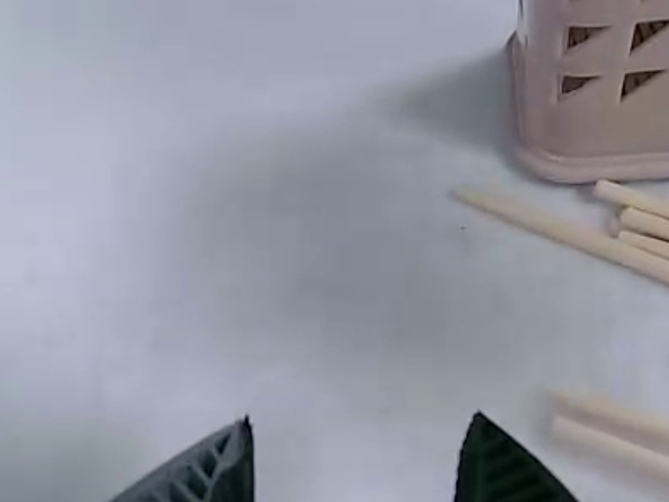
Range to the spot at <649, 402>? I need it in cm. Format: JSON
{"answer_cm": 19.3}
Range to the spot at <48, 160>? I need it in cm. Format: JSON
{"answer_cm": 26.7}
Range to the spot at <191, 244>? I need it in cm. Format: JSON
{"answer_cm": 23.9}
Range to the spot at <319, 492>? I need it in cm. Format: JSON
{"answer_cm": 19.1}
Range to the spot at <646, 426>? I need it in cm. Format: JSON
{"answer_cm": 18.8}
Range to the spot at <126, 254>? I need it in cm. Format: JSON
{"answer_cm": 24.1}
